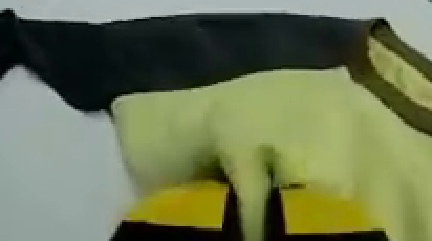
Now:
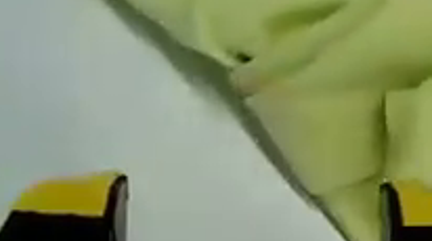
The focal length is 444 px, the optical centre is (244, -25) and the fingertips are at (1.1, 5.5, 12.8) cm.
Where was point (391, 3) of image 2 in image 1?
[375, 114]
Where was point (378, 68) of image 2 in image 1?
[372, 173]
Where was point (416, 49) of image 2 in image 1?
[400, 155]
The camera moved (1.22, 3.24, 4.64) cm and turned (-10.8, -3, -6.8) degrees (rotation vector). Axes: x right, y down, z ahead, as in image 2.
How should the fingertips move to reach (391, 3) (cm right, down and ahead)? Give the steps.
Match in image 1: (375, 114)
Lens distortion: too large to triangulate
Depth by eye: about 17.7 cm
Right of the camera: about 6.1 cm
Down from the camera: about 1.1 cm
From the fingertips = (right, down, depth) - fingertips = (6.1, 1.1, 17.7) - (1.1, 5.5, 12.8) = (5.0, -4.4, 4.9) cm
If I closed now, would that point be between the fingertips? no
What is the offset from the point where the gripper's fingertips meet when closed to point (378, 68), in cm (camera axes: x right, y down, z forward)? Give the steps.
Match in image 1: (372, 173)
Lens distortion: too large to triangulate
Depth by eye: about 17.3 cm
Right of the camera: about 5.5 cm
Down from the camera: about 3.8 cm
From the fingertips = (right, down, depth) - fingertips = (5.5, 3.8, 17.3) - (1.1, 5.5, 12.8) = (4.4, -1.7, 4.5) cm
If I closed now, would that point be between the fingertips? no
